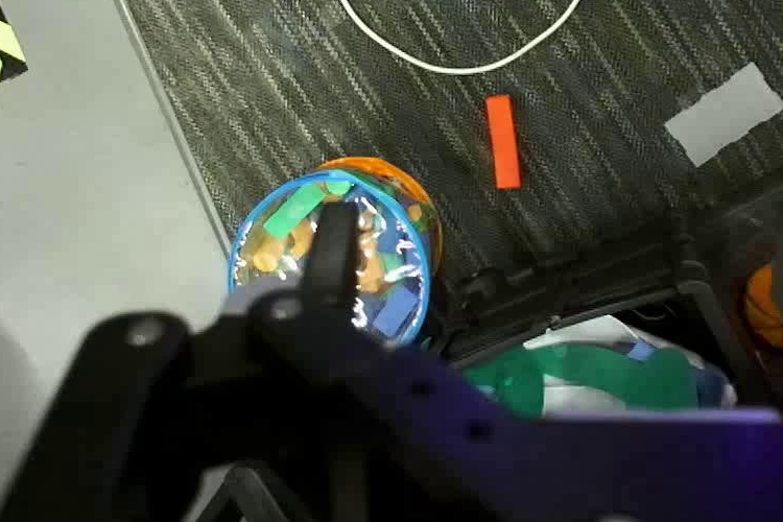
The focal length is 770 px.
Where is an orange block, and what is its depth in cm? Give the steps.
Location: (500, 102)
Opposite edges: (497, 96), (509, 187)
Apparent span = √((509 - 497)² + (187 - 96)²) = 92 px
Actual span ≈ 6.4 cm
Depth = focal length · actual span / apparent span = 770 · 6.4 / 92 = 53.6 cm
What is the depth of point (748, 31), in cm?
50.2
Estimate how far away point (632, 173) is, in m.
0.528
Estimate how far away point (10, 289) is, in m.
0.615
